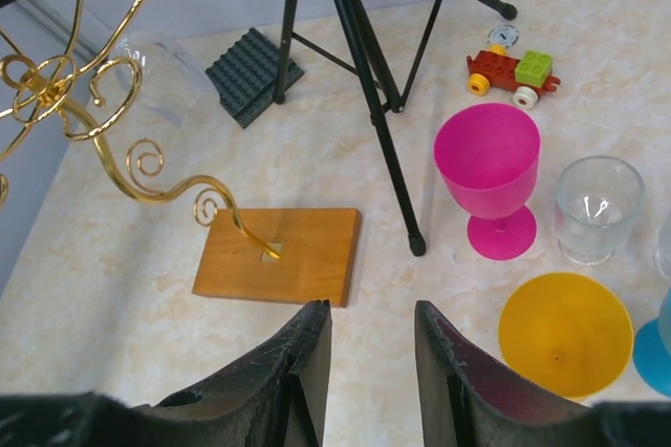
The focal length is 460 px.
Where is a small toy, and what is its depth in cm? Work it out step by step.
Position in the image: (521, 77)
Opposite edges: (468, 68), (556, 85)
Size in the image = sqrt((556 - 468)^2 + (85 - 68)^2) = 90 px
True size ≈ 10.9 cm
Depth = focal length * true size / size in the image = 460 * 10.9 / 90 = 55.7 cm
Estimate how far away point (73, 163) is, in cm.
79.4
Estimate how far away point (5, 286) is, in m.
0.768
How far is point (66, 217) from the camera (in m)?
0.746
